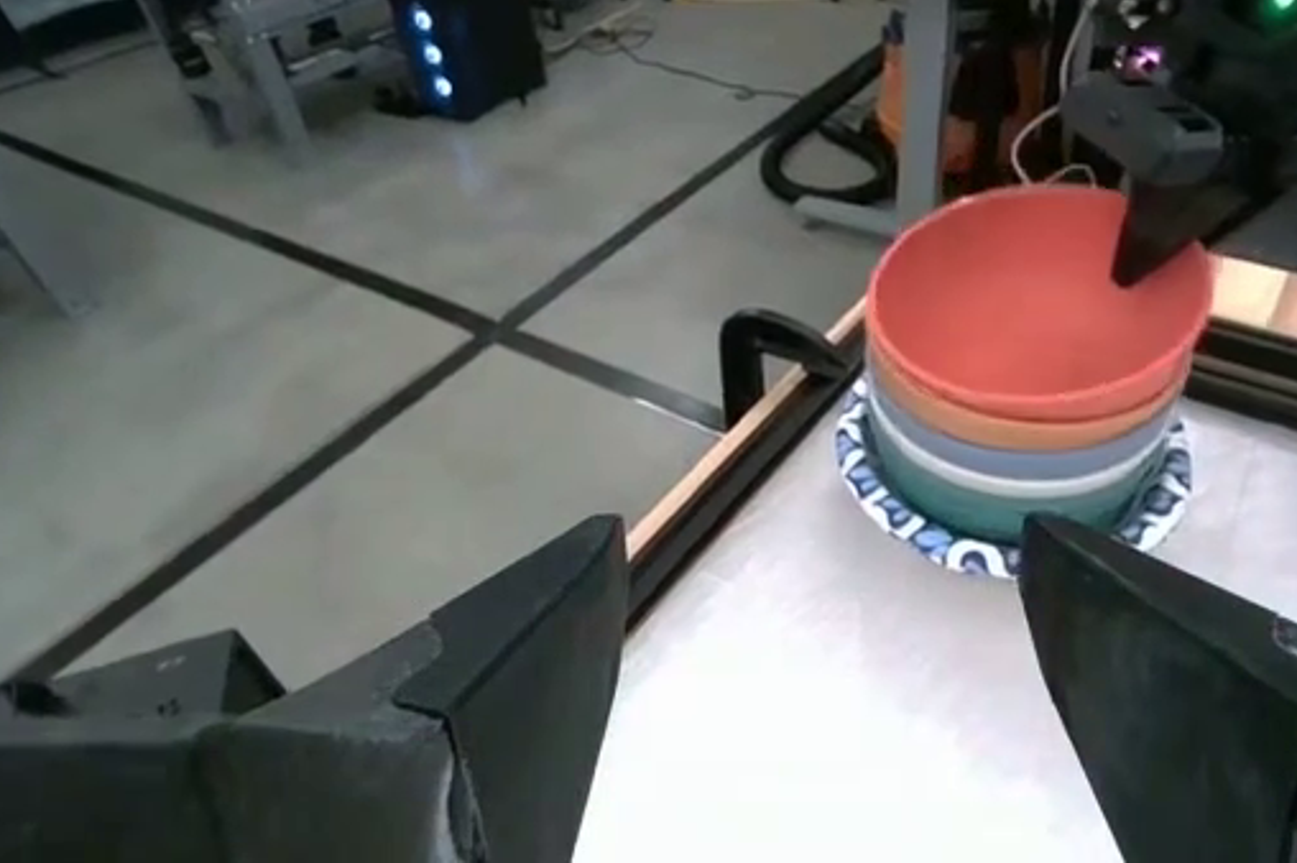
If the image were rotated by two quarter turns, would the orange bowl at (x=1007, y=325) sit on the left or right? Left
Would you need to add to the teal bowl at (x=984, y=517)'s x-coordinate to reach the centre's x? No
